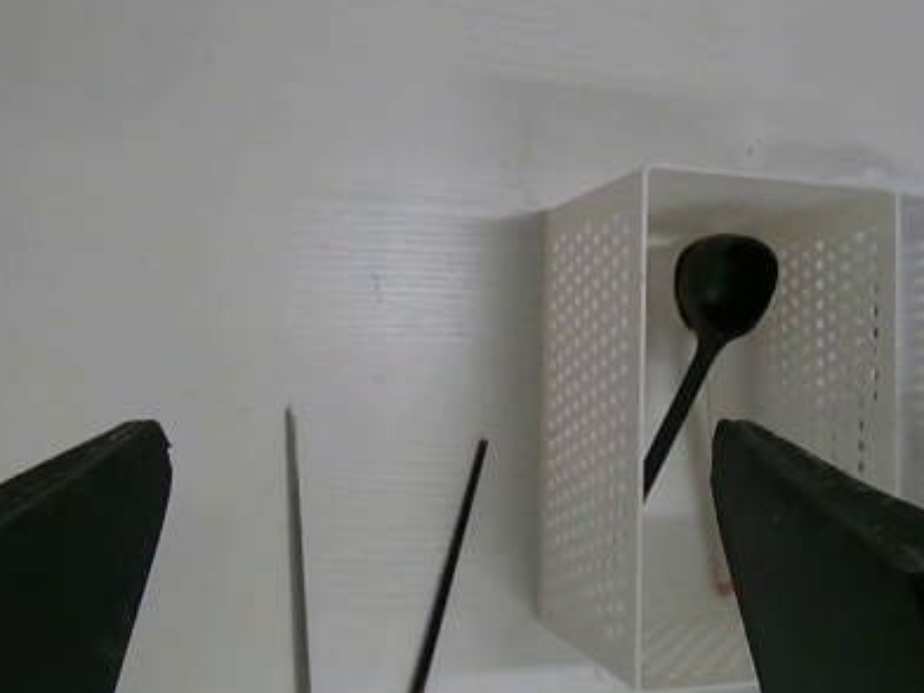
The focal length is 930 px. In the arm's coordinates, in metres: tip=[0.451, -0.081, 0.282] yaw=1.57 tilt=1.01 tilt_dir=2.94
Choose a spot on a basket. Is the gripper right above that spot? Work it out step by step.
Basket: pixel (852, 368)
Where the gripper would land: (272, 433)
Error right in the picture ≈ 0.243 m
Error up in the picture ≈ 0.025 m
Picture right, in the arm's axes = (cos(yaw), sin(yaw)) = (cos(1.57), sin(1.57)) = (0.001, 1.000)
Picture up, in the arm's axes = (-sin(yaw), cos(yaw)) = (-1.000, 0.001)
Move = error right × picture right + error up × picture up = 0.243 × (0.001, 1.000) + 0.025 × (-1.000, 0.001) = (-0.025, 0.243) m
Target = tip + move = (0.451, -0.081) + (-0.025, 0.243) = (0.426, 0.162) m
Distance to move = √((-0.025)² + 0.243²) = 0.244 m
Lined up (within 0.02 m)? 0.244 ≥ 0.02, so no
